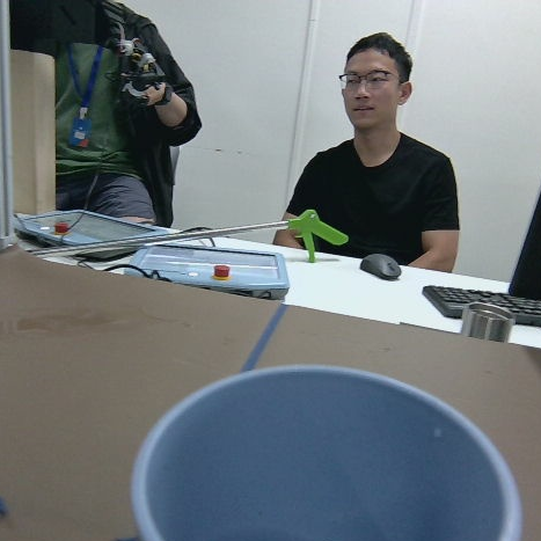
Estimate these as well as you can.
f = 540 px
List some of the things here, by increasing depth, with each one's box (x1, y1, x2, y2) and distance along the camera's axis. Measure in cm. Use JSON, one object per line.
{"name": "silver metal cylinder", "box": [461, 302, 514, 342], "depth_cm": 64.6}
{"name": "blue control box", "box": [125, 243, 290, 299], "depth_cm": 100.5}
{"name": "blue control box", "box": [15, 210, 170, 258], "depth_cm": 118.1}
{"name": "black computer mouse", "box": [360, 254, 401, 280], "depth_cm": 118.8}
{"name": "green reacher grabber", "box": [29, 210, 349, 263], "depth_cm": 121.3}
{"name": "wooden block", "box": [10, 50, 56, 214], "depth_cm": 129.0}

